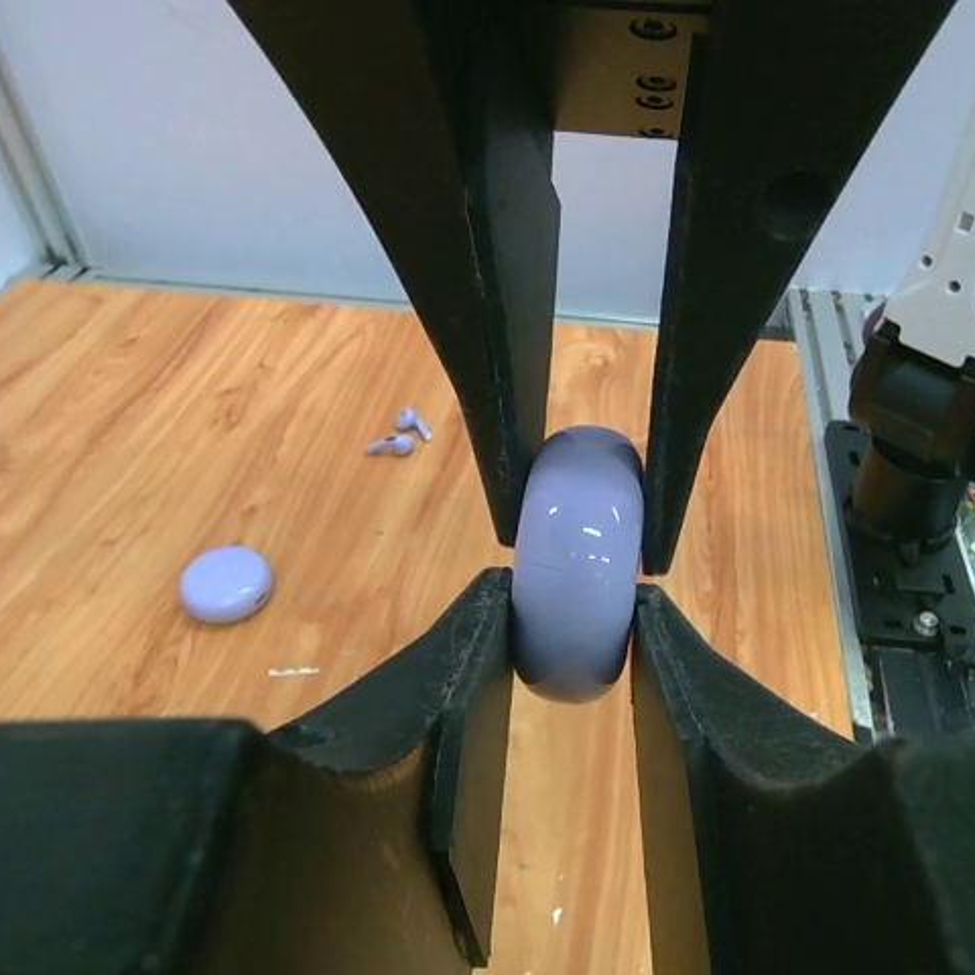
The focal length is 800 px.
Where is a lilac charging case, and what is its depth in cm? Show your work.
Location: (575, 565)
Edge pixels: (561, 699), (592, 424)
Apparent span = sqrt((592 - 561)^2 + (699 - 424)^2) = 277 px
Actual span ≈ 4.6 cm
Depth = focal length * actual span / apparent span = 800 * 4.6 / 277 = 13.3 cm
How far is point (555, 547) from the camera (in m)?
0.124
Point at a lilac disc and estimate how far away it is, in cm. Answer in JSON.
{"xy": [226, 586], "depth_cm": 43.8}
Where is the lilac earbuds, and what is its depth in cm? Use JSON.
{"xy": [403, 443], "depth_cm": 55.5}
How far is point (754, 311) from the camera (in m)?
0.103
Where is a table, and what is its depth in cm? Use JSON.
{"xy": [76, 447], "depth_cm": 55.1}
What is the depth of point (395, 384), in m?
0.616
